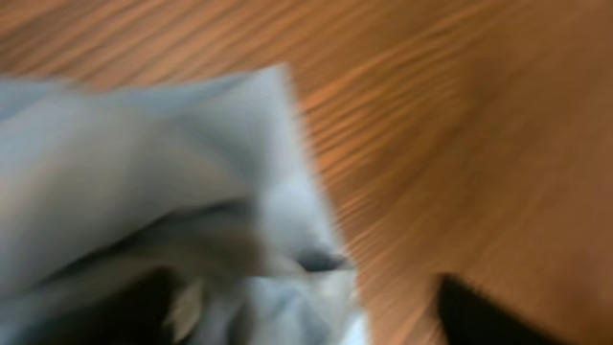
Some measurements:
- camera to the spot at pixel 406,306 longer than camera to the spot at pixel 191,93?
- yes
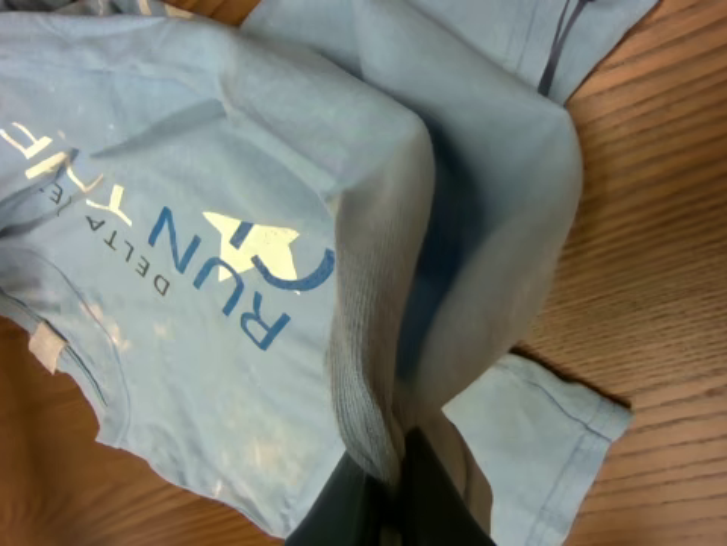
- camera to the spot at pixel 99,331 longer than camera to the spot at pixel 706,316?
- yes
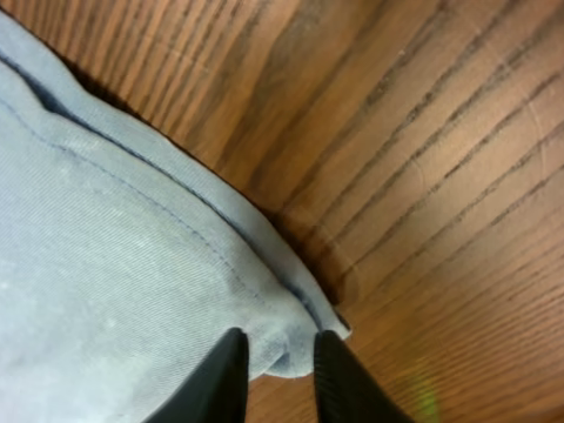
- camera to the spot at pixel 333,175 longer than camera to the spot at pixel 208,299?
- no
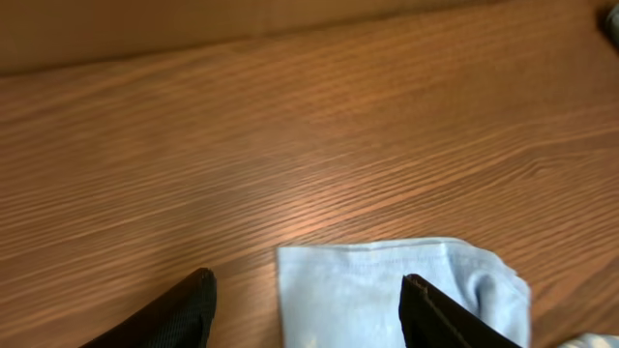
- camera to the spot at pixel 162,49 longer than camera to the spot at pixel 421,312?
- yes
